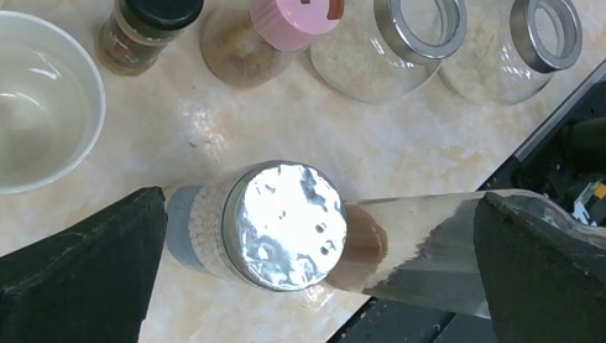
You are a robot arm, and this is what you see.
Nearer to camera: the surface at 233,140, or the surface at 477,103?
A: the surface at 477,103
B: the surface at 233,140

B

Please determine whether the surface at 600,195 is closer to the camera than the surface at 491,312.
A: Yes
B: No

B

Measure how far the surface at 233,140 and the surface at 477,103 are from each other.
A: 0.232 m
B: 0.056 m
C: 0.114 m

A

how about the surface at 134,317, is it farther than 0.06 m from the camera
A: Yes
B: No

A

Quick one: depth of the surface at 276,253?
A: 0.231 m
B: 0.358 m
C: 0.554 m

A

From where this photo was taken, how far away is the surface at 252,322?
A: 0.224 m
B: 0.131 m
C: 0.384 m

C

